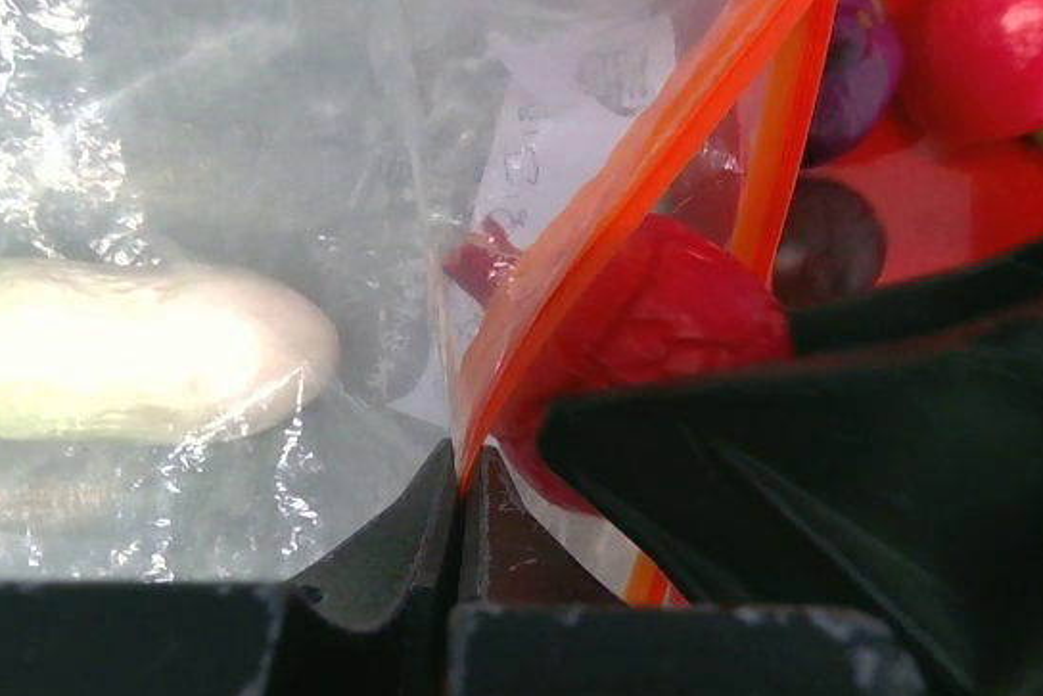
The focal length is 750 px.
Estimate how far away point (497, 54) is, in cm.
29.5
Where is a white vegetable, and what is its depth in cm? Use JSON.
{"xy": [8, 348], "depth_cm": 25.2}
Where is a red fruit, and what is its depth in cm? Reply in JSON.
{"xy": [1009, 45], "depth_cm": 28.8}
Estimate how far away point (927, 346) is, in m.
0.094
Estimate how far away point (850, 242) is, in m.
0.281
